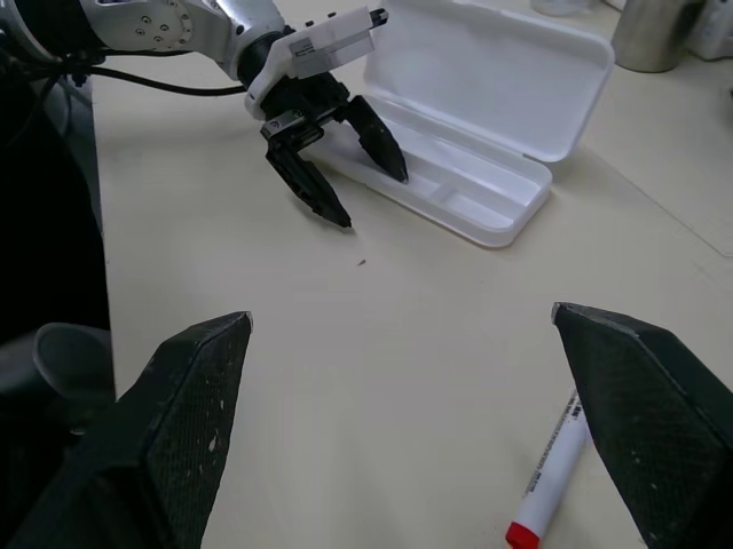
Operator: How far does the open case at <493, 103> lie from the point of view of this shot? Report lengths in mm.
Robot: 345 mm
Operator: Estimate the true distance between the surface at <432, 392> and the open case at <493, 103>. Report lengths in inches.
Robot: 9.1 in
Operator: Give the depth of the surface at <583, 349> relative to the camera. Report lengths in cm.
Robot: 9.0 cm
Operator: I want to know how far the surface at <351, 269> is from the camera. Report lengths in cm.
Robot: 29.4 cm
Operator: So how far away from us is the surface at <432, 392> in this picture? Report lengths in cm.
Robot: 23.7 cm
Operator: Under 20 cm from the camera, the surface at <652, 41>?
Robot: no
